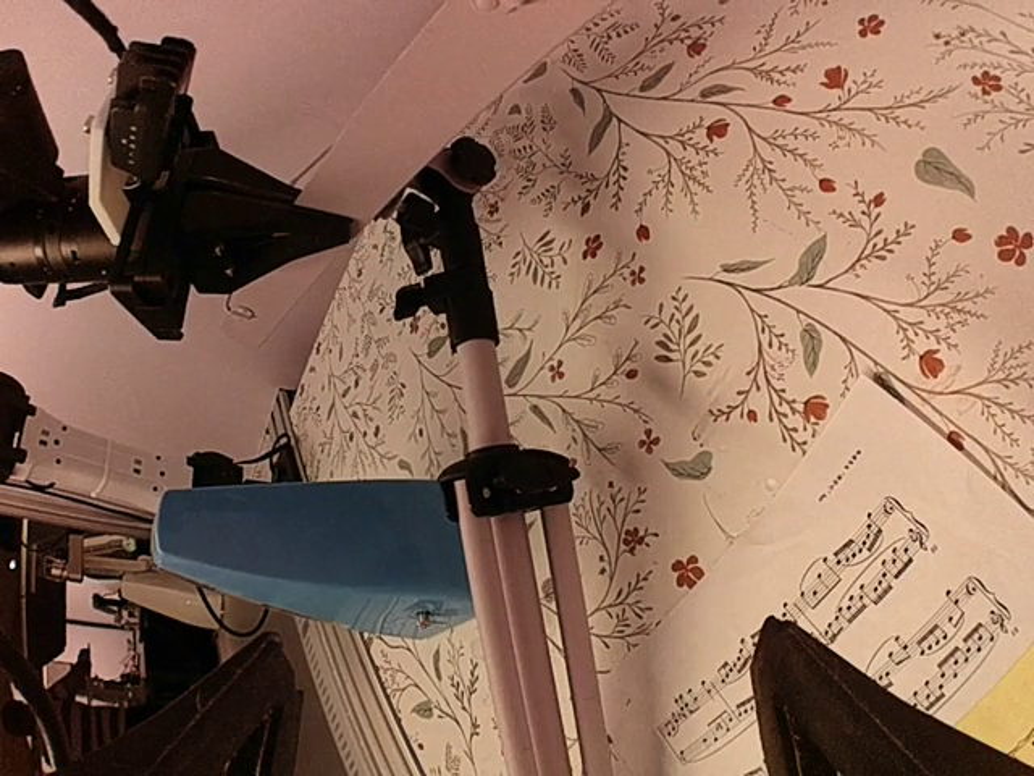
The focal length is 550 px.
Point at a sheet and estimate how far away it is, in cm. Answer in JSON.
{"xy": [881, 548], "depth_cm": 17.3}
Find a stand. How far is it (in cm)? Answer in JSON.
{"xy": [504, 480], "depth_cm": 21.3}
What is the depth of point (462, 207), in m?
0.256
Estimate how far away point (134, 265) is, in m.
0.186
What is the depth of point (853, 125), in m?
0.209
